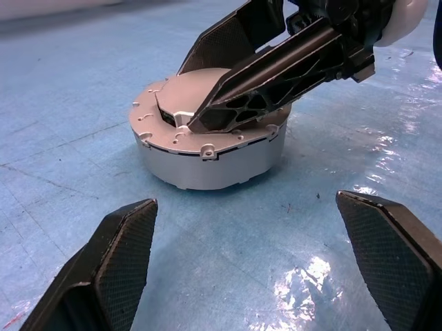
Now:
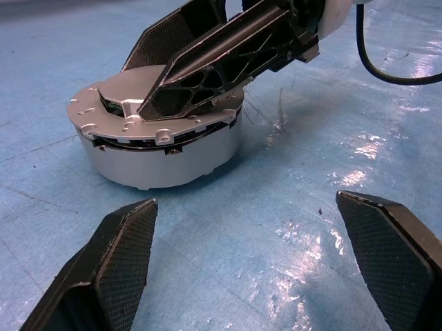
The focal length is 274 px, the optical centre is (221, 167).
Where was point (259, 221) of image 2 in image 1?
[259, 206]
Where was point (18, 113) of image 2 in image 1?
[45, 114]
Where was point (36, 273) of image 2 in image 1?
[64, 246]
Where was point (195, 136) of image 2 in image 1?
moved
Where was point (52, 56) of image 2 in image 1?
[72, 63]
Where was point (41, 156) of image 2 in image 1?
[65, 151]
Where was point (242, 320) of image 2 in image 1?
[241, 288]
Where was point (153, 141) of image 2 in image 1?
moved
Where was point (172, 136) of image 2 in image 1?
moved
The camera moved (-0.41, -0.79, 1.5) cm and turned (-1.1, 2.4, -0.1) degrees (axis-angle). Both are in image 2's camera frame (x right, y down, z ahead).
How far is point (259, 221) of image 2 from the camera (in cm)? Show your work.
In image 1: (259, 206)
Lens distortion: small
Corrected for the turn = (259, 206) rotated by (1.1, -2.4, 0.1) degrees = (247, 201)
Disparity in y = 201 - 221 = -20 px
Pixels from centre = 201 - 167 = 34 px
Depth = (focal length × move down - pixels from centre × move ahead) / disparity = (274 × (-0.79) - 34 × 1.5) / (-20) = (-216.46 - 51) / (-20) = -267.46 / (-20) = 13.4 cm
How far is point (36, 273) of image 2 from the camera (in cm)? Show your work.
In image 1: (64, 246)
Lens distortion: small
Corrected for the turn = (64, 246) rotated by (1.1, -2.4, 0.1) degrees = (49, 242)
Disparity in y = 242 - 273 = -31 px
Pixels from centre = 242 - 167 = 75 px
Depth = (focal length × move down - pixels from centre × move ahead) / disparity = (274 × (-0.79) - 75 × 1.5) / (-31) = (-216.46 - 112.5) / (-31) = -328.96 / (-31) = 10.6 cm
